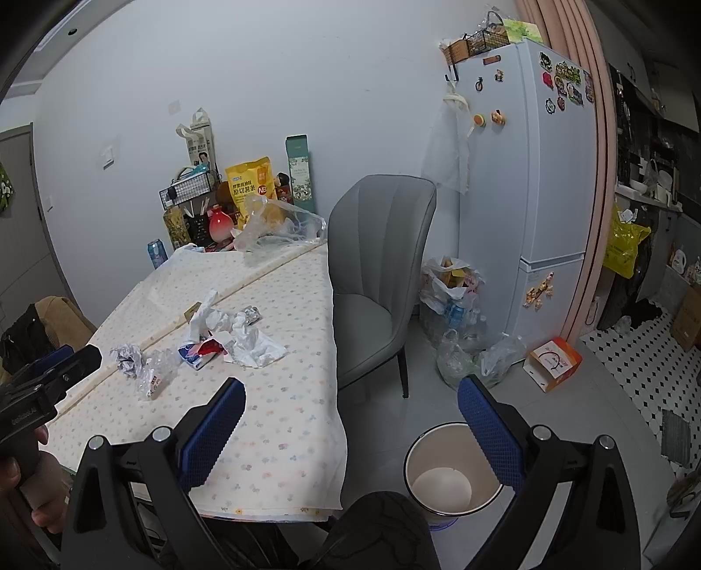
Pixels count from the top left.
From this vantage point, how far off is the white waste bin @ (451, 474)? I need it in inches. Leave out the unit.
24.9
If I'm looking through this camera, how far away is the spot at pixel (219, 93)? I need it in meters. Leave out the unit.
0.830
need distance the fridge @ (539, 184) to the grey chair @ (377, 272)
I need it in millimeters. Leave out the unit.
682
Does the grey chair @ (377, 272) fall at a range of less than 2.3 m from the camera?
yes
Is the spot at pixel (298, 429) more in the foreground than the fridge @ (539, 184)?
yes
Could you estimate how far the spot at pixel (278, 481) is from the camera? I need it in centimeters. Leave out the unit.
23.0
